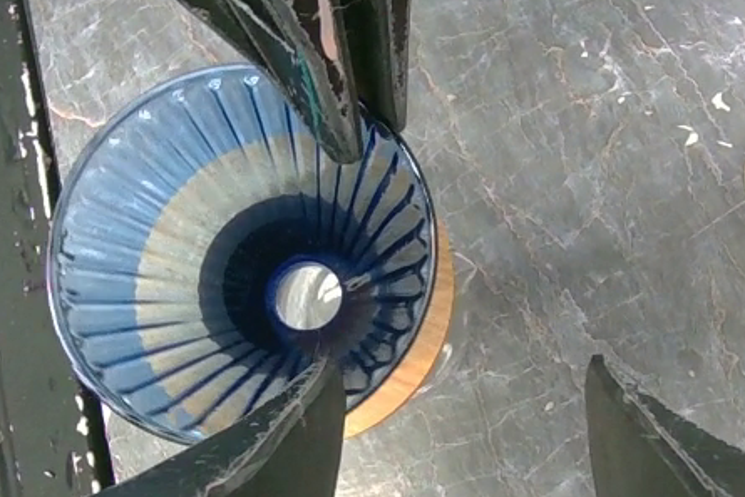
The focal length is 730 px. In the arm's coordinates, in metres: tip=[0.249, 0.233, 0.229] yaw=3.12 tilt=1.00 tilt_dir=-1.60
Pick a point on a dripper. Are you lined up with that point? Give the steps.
Dripper: at (184, 243)
Where the gripper would land if lowered vertically: (466, 374)
Offset right in the picture ≈ -0.077 m
Offset up in the picture ≈ 0.036 m
Picture right, in the arm's axes = (cos(yaw), sin(yaw)) = (cos(3.12), sin(3.12)) = (-1.000, 0.022)
Picture up, in the arm's axes = (-sin(yaw), cos(yaw)) = (-0.022, -1.000)
Move = offset right × picture right + offset up × picture up = -0.077 × (-1.000, 0.022) + 0.036 × (-0.022, -1.000) = (0.076, -0.038) m
Target = tip + move = (0.249, 0.233) + (0.076, -0.038) = (0.325, 0.195) m
Distance to move = √(0.076² + (-0.038)²) = 0.085 m
Lined up (within 0.02 m)? 0.085 ≥ 0.02, so no
